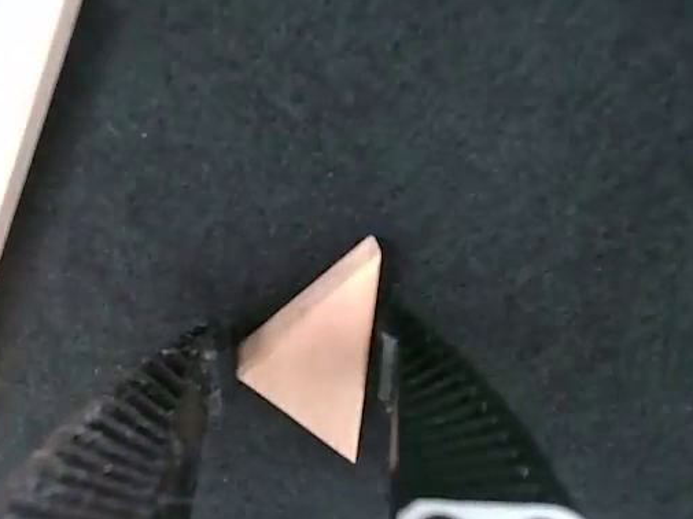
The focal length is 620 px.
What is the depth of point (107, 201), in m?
0.12
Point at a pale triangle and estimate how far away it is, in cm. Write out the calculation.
Pixel: (319, 367)
Edge pixels: (250, 335), (368, 350)
Apparent size = sqrt((368 - 250)^2 + (350 - 335)^2) = 119 px
Physical size: about 2.4 cm
Depth = focal length * physical size / apparent size = 620 * 2.4 / 119 = 12.5 cm
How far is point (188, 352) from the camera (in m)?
0.12
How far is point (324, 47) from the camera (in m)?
0.10
